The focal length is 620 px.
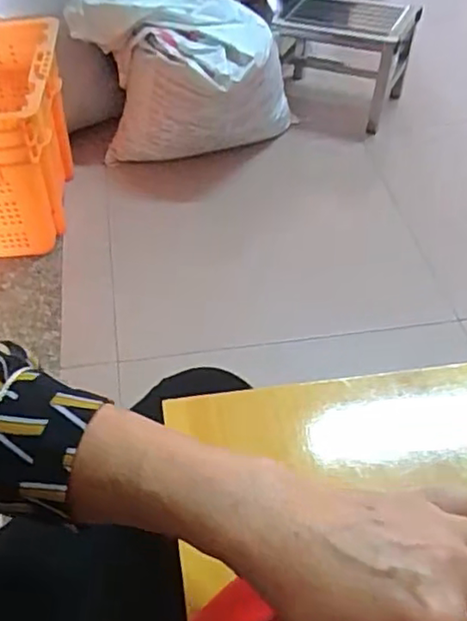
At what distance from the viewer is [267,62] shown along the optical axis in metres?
1.423

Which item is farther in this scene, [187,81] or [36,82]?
[187,81]

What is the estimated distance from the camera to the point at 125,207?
58.61 inches

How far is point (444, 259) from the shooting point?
177.3 cm

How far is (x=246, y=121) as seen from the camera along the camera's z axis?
4.725 feet

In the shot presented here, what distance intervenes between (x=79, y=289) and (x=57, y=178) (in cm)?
41.5

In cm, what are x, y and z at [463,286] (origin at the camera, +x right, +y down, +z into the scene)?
(61.2, -5.7, 177.6)

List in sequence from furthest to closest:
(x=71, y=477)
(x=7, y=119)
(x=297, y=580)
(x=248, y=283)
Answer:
1. (x=248, y=283)
2. (x=7, y=119)
3. (x=71, y=477)
4. (x=297, y=580)

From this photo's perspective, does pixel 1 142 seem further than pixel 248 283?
No

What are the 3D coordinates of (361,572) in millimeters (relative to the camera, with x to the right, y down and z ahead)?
(49, 102, 239)

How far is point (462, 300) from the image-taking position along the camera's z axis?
69.38 inches

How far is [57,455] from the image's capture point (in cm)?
27.9

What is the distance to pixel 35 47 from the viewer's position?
128.7 centimetres

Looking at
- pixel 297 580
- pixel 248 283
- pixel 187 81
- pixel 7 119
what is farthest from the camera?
pixel 248 283

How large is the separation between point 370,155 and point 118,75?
26.15 inches

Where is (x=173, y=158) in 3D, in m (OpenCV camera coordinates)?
(-0.149, -0.355, 1.500)

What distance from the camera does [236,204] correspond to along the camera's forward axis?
143.2 cm

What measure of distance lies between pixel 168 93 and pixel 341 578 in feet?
4.242

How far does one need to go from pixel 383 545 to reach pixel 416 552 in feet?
0.041

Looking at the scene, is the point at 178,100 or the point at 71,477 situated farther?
the point at 178,100

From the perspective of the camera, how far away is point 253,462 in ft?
0.898

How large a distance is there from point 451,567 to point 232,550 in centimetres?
8.5

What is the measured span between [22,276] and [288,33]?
0.925m
